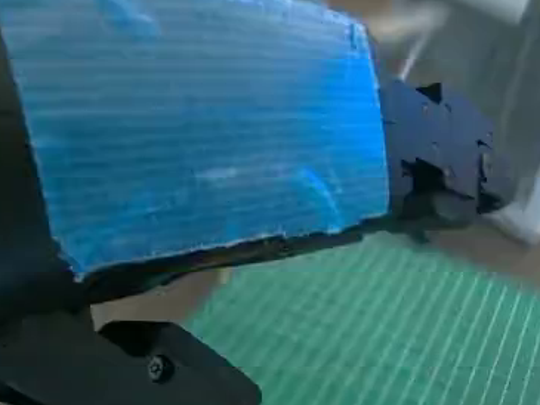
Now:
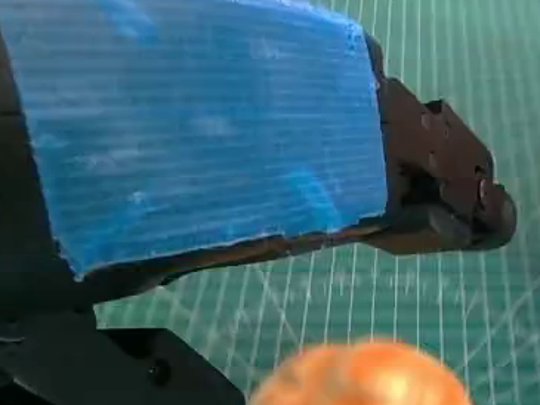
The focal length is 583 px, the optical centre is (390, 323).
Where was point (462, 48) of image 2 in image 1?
[497, 373]
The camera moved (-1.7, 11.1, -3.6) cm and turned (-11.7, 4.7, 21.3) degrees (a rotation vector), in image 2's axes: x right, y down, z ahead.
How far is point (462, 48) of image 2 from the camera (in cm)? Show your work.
In image 1: (497, 373)
Lens distortion: small
Without the rotation = (497, 373) rotated by (11.7, -4.7, -21.3) degrees = (439, 223)
Disparity in y = 223 - 48 = 175 px
Pixels from centre = 223 - 323 = -100 px
Depth = (focal length · move down - pixels from centre · move ahead) / disparity = (583 · 11.1 - (-100) · (-3.6)) / 175 = (6471.3 - 360) / 175 = 6111.3 / 175 = 34.9 cm
